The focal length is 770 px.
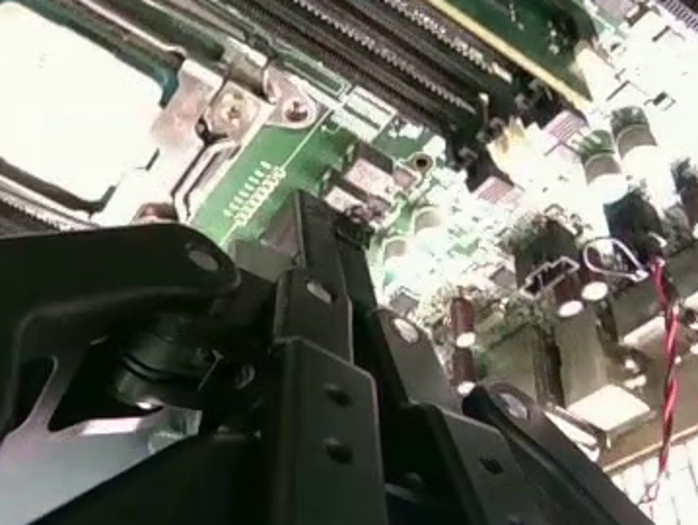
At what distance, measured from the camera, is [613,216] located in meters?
0.19

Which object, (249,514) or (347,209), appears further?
(347,209)

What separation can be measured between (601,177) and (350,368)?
0.323ft

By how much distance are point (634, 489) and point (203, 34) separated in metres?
0.15

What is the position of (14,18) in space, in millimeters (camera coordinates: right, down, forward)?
(-69, -51, 154)

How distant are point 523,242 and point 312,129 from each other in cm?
6.2

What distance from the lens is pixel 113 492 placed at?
71 millimetres

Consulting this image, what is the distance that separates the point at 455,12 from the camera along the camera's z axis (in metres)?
0.12

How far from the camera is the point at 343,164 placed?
184mm

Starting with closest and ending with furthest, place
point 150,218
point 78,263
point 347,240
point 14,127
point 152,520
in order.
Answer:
point 152,520
point 78,263
point 347,240
point 14,127
point 150,218

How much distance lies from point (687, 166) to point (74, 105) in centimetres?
13.8

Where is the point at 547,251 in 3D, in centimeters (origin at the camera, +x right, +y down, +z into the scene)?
(4.8, -0.2, 19.5)

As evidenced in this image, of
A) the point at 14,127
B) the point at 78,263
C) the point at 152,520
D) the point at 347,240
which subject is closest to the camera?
the point at 152,520

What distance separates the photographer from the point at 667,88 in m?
0.17

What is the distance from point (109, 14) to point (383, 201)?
0.08 metres

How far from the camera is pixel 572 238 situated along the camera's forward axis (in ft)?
0.64

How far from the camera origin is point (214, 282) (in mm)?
108

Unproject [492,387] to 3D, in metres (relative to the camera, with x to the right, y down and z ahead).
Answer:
(0.022, 0.020, 0.124)

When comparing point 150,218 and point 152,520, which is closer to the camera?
point 152,520

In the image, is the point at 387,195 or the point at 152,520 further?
the point at 387,195

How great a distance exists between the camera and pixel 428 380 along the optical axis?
11.6 cm

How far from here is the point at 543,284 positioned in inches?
7.72

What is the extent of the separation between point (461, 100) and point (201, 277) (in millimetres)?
84
